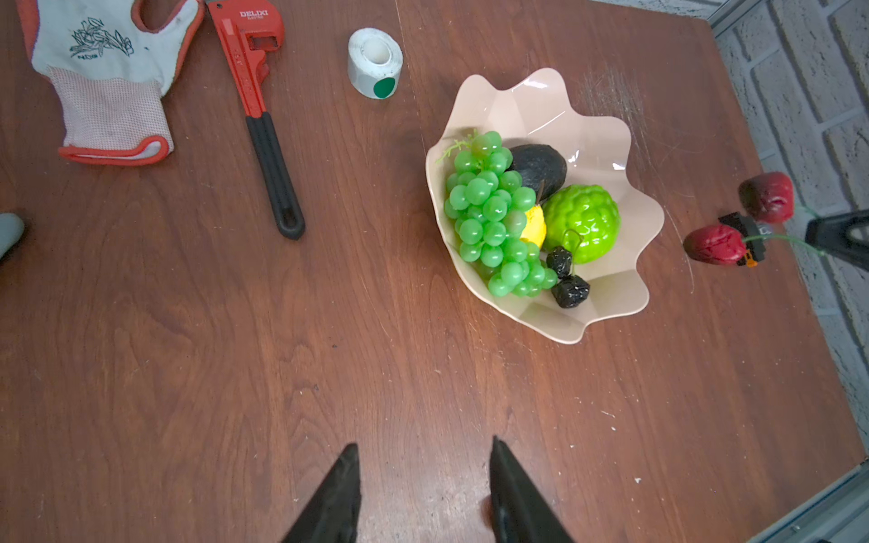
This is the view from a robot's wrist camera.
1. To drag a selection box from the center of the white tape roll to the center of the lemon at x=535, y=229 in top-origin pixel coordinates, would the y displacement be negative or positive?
positive
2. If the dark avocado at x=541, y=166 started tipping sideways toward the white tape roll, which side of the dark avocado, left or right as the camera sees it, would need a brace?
left
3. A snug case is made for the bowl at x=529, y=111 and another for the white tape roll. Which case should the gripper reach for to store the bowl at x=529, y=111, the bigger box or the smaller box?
the bigger box
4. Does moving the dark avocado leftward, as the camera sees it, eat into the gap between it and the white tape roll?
yes
